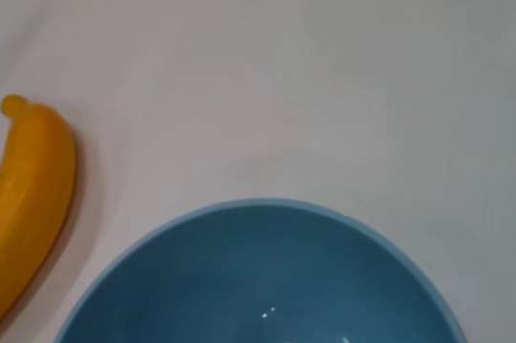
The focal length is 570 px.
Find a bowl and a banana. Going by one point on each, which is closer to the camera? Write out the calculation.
Bowl: pixel (264, 324), depth ~ 24.4 cm
Banana: pixel (20, 210), depth ~ 28.8 cm
Depths: 24.4 < 28.8
Closer: bowl
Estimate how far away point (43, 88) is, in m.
0.369
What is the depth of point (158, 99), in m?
0.336
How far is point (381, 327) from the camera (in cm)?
22.1
